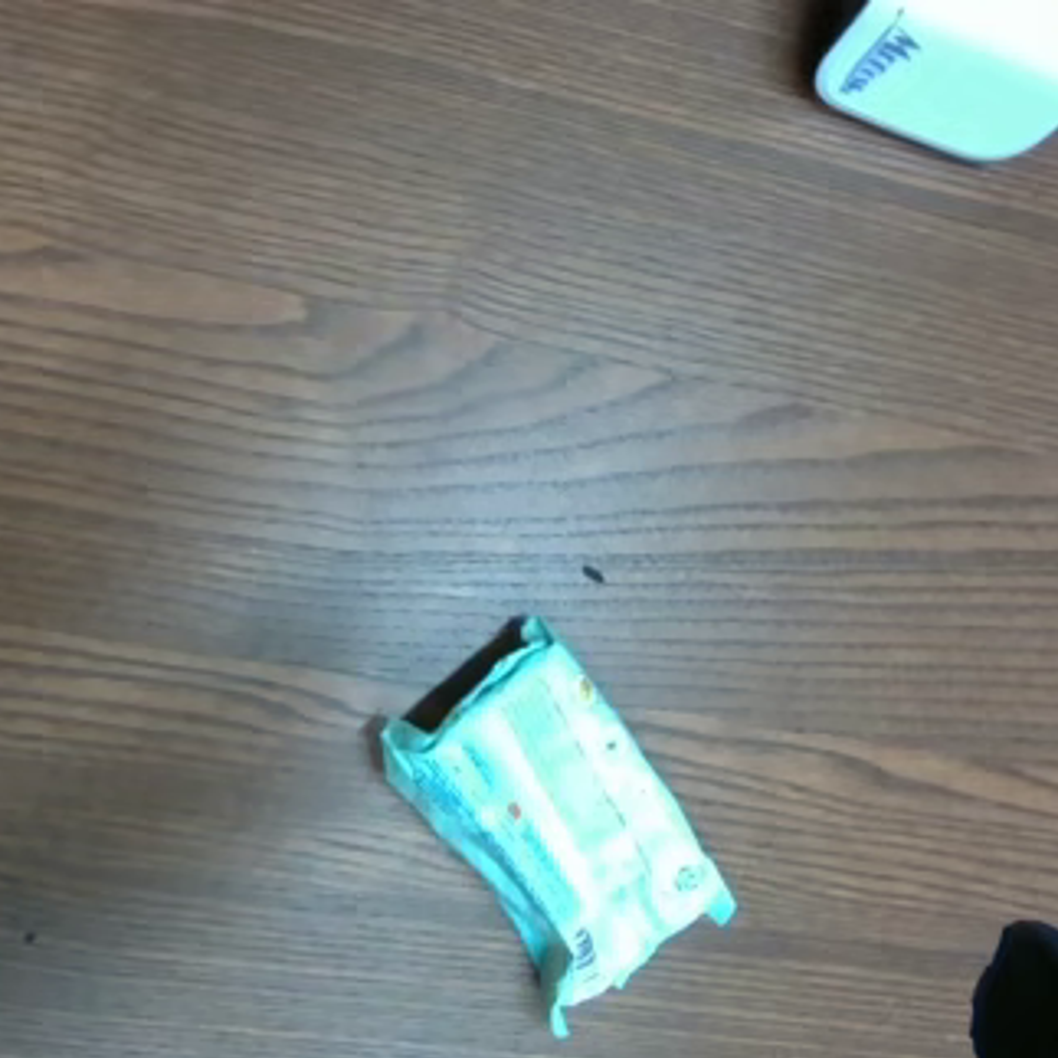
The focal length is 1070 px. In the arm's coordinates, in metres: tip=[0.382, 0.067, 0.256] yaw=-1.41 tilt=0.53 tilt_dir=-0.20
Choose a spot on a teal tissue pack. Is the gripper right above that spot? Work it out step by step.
Teal tissue pack: pixel (515, 764)
Where the gripper would land: (302, 722)
Offset right in the picture ≈ 0.065 m
Offset up in the picture ≈ -0.012 m
Picture right, in the arm's axes = (cos(yaw), sin(yaw)) = (cos(-1.41), sin(-1.41)) = (0.160, -0.987)
Picture up, in the arm's axes = (-sin(yaw), cos(yaw)) = (0.987, 0.160)
Move = offset right * picture right + offset up * picture up = 0.065 * (0.160, -0.987) + (-0.012) * (0.987, 0.160) = (-0.001, -0.066) m
Goal = tip + move = (0.382, 0.067) + (-0.001, -0.066) = (0.381, 0.001) m
Length of the move = sqrt((-0.001)^2 + (-0.066)^2) = 0.066 m
Lined up (within 0.02 m)? 0.066 >= 0.02, so no
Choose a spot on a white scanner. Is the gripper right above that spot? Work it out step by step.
White scanner: pixel (967, 76)
Where the gripper would land: (302, 722)
Offset right in the picture ≈ 0.216 m
Offset up in the picture ≈ 0.220 m
Picture right, in the arm's axes = (cos(yaw), sin(yaw)) = (cos(-1.41), sin(-1.41)) = (0.160, -0.987)
Picture up, in the arm's axes = (-sin(yaw), cos(yaw)) = (0.987, 0.160)
Move = offset right * picture right + offset up * picture up = 0.216 * (0.160, -0.987) + 0.220 * (0.987, 0.160) = (0.252, -0.178) m
Goal = tip + move = (0.382, 0.067) + (0.252, -0.178) = (0.634, -0.111) m
Length of the move = sqrt(0.252^2 + (-0.178)^2) = 0.309 m
Lined up (within 0.02 m)? 0.309 >= 0.02, so no
